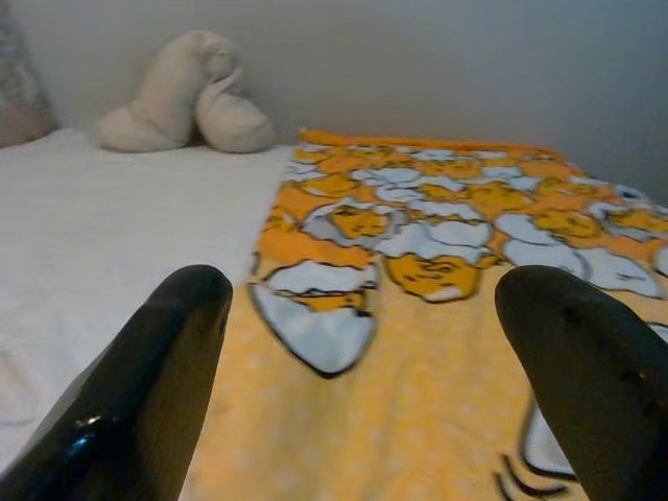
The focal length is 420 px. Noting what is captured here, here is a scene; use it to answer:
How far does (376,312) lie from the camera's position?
43.8cm

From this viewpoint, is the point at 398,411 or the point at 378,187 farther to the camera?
the point at 378,187

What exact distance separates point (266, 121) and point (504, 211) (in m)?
0.692

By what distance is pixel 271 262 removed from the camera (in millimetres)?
559

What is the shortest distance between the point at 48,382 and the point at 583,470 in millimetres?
412

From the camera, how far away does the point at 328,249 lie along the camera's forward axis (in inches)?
23.45

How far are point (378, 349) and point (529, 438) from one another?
139mm

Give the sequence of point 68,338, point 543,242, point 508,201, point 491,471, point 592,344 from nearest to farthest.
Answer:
1. point 592,344
2. point 491,471
3. point 68,338
4. point 543,242
5. point 508,201

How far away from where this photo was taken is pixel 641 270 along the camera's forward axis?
56.4 cm

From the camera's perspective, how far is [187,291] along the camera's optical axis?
8.4 centimetres

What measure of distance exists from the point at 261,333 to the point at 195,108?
3.219 ft

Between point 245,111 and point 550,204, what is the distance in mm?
784

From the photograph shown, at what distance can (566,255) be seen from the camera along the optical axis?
23.92 inches

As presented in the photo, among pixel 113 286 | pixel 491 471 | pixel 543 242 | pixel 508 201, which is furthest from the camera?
pixel 508 201

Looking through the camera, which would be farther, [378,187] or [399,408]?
[378,187]

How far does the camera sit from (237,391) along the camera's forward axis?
291mm

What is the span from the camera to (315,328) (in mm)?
379

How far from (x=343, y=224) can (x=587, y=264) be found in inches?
13.81

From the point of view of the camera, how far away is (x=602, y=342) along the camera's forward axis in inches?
2.71

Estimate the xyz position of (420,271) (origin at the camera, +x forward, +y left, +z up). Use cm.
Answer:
(54.0, -11.1, -3.1)

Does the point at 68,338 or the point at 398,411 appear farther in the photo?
the point at 68,338

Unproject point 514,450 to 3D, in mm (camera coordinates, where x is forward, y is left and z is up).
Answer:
(300, -128, -143)

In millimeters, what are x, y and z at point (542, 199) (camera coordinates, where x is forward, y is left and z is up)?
(838, -414, 94)
